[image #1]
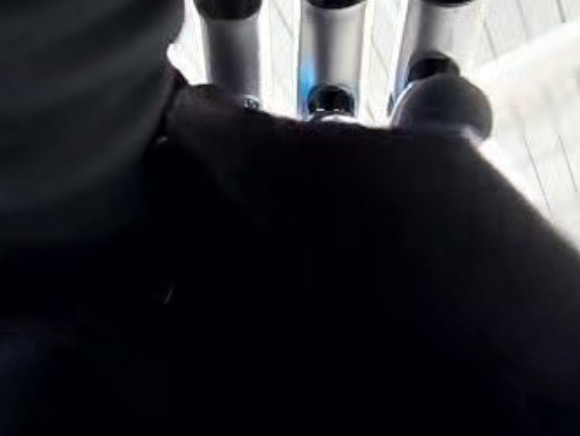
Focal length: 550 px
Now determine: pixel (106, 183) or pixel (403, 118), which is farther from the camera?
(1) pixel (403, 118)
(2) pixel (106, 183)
(1)
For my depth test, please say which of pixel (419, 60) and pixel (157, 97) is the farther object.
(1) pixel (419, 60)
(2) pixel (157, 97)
(1)
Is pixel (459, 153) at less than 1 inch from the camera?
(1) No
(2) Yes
(1)
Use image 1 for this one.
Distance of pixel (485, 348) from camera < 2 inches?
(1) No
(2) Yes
(1)
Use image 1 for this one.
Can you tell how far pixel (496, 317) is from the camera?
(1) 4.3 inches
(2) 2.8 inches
(2)
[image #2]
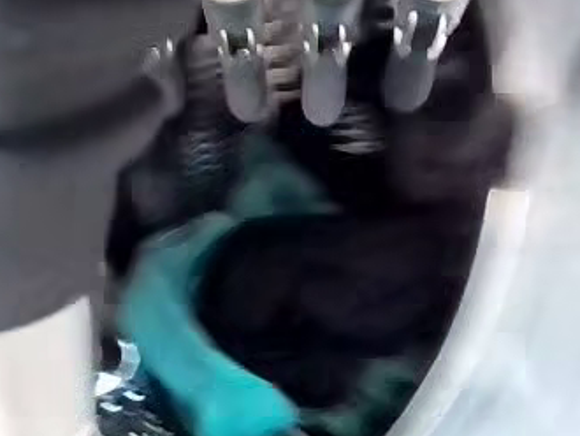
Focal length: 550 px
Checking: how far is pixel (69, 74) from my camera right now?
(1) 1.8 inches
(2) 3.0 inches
(1)
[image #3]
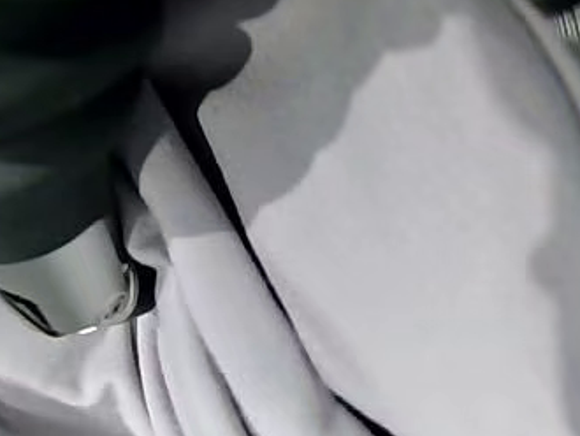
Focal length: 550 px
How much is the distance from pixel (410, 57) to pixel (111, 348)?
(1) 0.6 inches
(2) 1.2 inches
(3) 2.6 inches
(3)
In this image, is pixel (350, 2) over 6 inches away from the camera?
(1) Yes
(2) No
(2)
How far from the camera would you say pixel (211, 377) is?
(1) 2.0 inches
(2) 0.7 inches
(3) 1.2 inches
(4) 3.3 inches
(4)
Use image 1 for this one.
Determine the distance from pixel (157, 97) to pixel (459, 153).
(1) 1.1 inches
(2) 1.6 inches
(2)
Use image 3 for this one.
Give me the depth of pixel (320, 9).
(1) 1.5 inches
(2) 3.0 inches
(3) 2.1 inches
(2)
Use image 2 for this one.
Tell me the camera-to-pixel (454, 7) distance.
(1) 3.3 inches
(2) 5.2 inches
(2)
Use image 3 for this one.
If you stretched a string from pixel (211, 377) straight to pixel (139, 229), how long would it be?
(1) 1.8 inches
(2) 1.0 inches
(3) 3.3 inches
(2)
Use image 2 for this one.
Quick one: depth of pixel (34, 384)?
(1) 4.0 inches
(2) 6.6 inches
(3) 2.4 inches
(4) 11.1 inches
(3)
